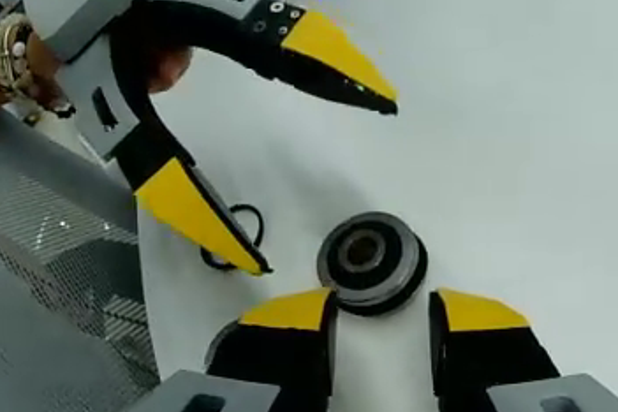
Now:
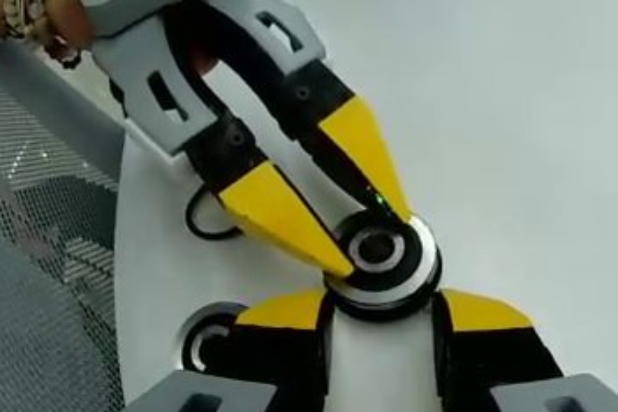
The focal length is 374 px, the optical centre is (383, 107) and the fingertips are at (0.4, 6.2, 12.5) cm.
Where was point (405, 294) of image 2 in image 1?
[392, 282]
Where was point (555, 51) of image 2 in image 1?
[519, 31]
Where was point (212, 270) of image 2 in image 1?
[229, 295]
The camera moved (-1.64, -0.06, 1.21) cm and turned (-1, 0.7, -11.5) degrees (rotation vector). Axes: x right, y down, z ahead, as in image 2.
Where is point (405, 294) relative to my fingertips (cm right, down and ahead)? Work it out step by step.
In image 1: (392, 282)
Lens distortion: too large to triangulate
Depth by eye ≈ 11.0 cm
Right of the camera ≈ 0.7 cm
Down from the camera ≈ 6.0 cm
From the fingertips = (right, down, depth) - fingertips = (0.7, 6.0, 11.0) - (0.4, 6.2, 12.5) = (0.3, -0.2, -1.5) cm
If I closed now, would that point be between the fingertips? yes
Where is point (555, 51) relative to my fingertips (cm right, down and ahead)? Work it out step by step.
In image 1: (519, 31)
Lens distortion: too large to triangulate
Depth by eye ≈ 24.4 cm
Right of the camera ≈ 12.2 cm
Down from the camera ≈ -4.0 cm
From the fingertips = (right, down, depth) - fingertips = (12.2, -4.0, 24.4) - (0.4, 6.2, 12.5) = (11.8, -10.2, 11.9) cm
If I closed now, would that point be between the fingertips? no
